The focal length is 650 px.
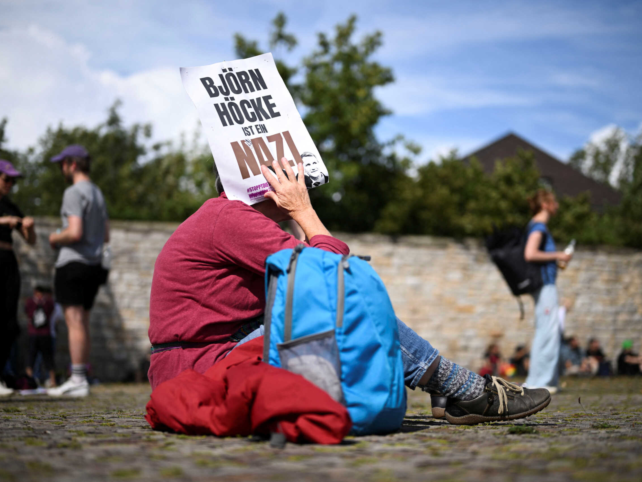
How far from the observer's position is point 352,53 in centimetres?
2475

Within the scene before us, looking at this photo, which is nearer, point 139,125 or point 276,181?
point 276,181

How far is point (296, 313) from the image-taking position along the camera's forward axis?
2.41m

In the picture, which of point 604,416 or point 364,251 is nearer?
point 604,416

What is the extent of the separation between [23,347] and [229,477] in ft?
34.2

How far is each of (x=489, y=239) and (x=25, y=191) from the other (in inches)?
1266

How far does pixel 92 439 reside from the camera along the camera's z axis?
2.40 meters

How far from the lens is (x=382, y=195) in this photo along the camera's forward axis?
87.6ft

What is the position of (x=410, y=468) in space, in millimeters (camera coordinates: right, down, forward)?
(253, 642, 1827)

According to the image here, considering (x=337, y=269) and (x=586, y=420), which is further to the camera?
(x=586, y=420)

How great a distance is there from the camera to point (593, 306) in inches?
573

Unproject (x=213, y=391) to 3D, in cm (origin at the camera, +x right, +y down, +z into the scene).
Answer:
(-41, 58, 248)

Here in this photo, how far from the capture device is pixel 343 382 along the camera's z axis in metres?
2.38

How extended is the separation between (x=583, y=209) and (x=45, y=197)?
27.5 metres

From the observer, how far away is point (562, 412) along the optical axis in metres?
3.86

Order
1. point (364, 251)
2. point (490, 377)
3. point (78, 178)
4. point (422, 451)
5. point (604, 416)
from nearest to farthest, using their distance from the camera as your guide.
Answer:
point (422, 451), point (490, 377), point (604, 416), point (78, 178), point (364, 251)

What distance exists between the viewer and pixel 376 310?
241cm

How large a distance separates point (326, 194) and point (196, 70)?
20.1 metres

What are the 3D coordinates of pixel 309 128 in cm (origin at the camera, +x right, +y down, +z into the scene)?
(-41, -413, 2383)

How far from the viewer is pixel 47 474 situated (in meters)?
1.70

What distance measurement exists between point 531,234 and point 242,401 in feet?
15.4

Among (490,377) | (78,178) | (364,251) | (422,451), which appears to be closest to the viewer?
(422,451)

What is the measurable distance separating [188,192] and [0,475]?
2741 centimetres
